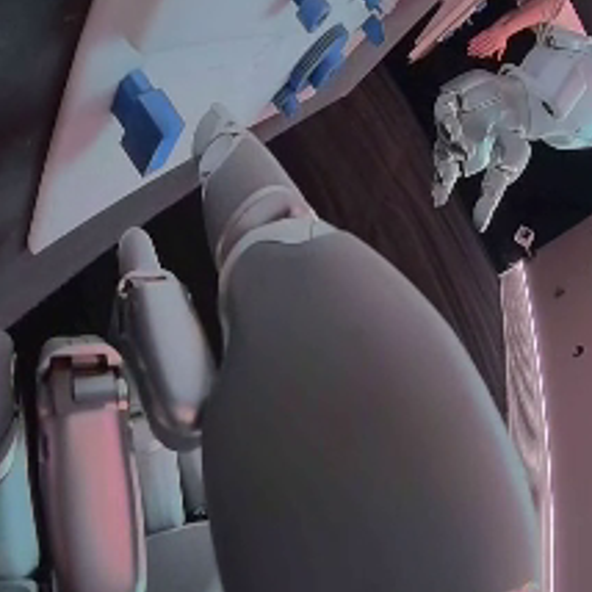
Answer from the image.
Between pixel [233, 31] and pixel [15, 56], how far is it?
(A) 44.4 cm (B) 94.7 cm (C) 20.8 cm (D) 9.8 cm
D
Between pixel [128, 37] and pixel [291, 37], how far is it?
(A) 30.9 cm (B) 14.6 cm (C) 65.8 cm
B
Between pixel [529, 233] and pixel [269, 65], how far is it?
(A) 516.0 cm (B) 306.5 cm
B
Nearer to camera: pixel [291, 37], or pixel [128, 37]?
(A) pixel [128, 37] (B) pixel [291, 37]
A
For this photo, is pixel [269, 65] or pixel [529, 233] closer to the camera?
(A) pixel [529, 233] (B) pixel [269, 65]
B
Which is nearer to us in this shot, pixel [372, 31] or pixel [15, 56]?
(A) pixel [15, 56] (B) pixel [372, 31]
A
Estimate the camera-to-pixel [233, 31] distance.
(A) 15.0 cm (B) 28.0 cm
A
